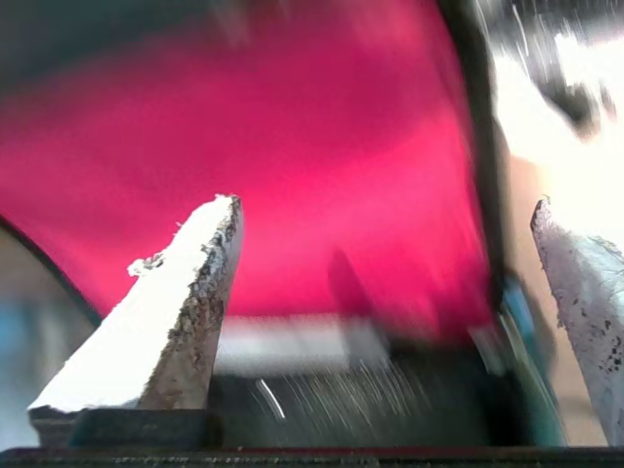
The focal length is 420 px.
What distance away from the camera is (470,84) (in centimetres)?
32.2

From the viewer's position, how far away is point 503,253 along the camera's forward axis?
31.9 cm

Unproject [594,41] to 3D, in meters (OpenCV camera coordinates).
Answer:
(0.212, -0.145, 0.290)

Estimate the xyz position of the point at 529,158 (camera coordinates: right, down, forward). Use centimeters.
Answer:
(17.6, -6.1, 32.0)

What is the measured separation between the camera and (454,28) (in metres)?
0.316

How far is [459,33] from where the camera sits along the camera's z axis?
12.46 inches

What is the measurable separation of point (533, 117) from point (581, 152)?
46 millimetres

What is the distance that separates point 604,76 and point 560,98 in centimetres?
3.3

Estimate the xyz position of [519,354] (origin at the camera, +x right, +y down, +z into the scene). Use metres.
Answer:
(0.158, 0.092, 0.301)

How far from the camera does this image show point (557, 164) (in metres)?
0.311

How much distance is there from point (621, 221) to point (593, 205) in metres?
0.023

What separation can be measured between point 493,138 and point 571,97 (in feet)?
0.212

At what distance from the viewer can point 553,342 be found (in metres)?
0.292

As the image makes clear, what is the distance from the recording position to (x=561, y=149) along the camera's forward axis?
1.014 feet

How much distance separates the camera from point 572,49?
11.65 inches

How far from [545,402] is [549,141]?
7.97 inches

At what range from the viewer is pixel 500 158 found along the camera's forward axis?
325 millimetres
